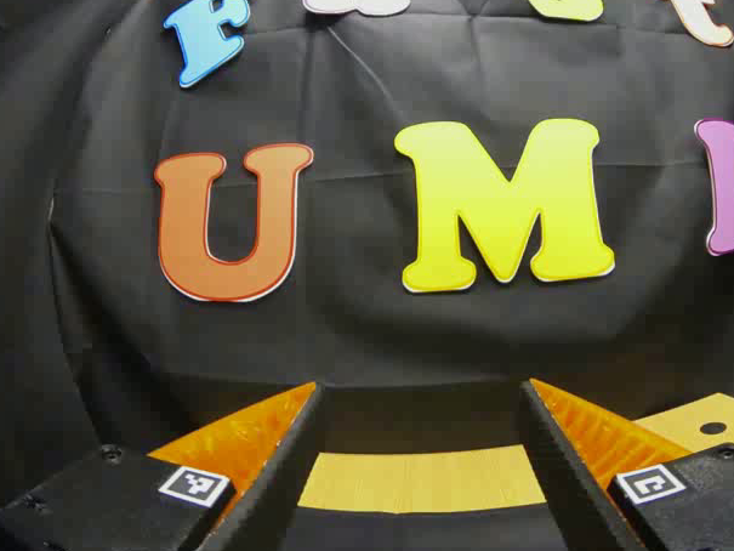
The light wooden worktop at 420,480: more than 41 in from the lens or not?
nope
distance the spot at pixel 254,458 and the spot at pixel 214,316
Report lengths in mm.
I get 614 mm.
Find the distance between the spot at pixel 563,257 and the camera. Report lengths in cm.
It's roughly 58.3 cm from the lens.
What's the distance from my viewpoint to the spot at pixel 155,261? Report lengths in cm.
67.1 cm.
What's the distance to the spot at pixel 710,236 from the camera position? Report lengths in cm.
Roughly 54.2 cm from the viewpoint.
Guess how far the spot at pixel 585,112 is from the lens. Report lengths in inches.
It's about 22.0 in away.
